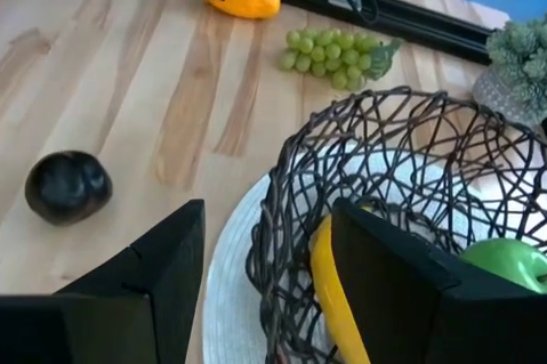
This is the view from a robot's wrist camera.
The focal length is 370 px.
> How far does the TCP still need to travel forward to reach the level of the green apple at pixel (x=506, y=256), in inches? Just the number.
5
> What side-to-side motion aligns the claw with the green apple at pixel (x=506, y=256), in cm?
19 to the right
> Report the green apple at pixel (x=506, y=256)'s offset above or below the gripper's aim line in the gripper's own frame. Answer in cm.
11 down
